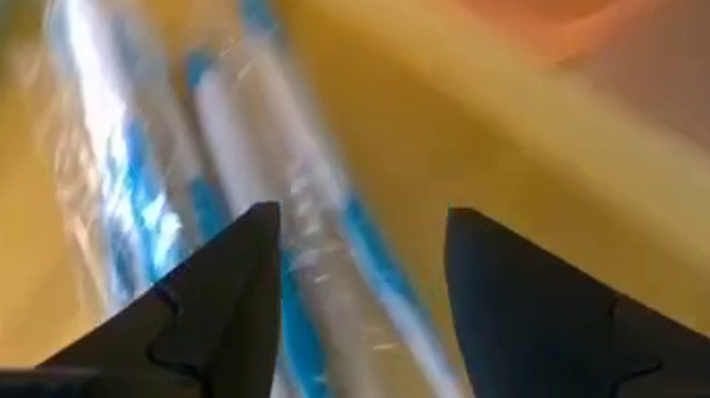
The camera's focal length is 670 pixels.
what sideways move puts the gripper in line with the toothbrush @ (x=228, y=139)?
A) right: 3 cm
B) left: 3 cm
B
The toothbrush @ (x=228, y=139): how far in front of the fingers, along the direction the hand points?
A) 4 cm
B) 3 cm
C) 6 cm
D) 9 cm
D
